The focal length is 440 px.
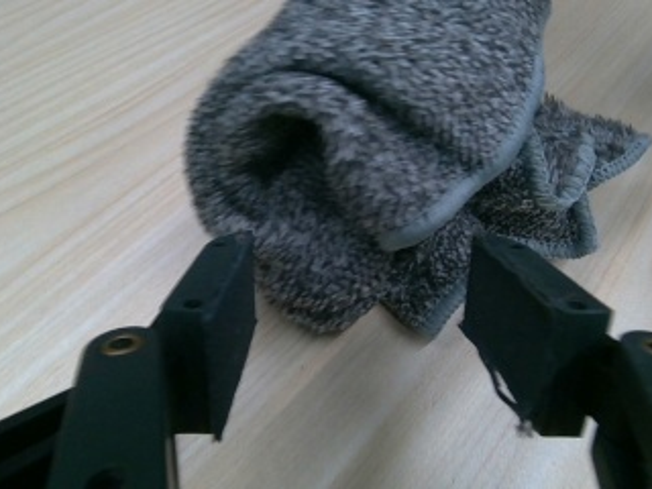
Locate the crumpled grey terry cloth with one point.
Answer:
(382, 133)

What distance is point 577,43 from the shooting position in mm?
231

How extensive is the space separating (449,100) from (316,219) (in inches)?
1.66

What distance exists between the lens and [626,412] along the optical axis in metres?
0.06

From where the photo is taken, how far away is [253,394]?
0.13m

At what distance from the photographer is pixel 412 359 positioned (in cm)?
13.6

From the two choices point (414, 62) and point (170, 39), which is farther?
point (170, 39)

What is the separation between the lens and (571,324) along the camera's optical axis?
6.8cm

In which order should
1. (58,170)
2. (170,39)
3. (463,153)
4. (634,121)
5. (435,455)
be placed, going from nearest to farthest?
(463,153) → (435,455) → (58,170) → (634,121) → (170,39)

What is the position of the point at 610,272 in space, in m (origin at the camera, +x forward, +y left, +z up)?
(0.155, -0.100, -0.010)

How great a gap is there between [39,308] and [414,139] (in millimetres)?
127

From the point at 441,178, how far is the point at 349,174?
0.071ft

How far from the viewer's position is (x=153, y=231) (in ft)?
0.52

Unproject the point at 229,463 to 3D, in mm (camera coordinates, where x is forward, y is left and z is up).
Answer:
(119, 26, -59)

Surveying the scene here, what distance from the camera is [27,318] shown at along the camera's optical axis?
0.454 ft

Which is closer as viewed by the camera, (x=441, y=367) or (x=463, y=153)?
(x=463, y=153)

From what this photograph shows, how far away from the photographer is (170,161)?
176 mm
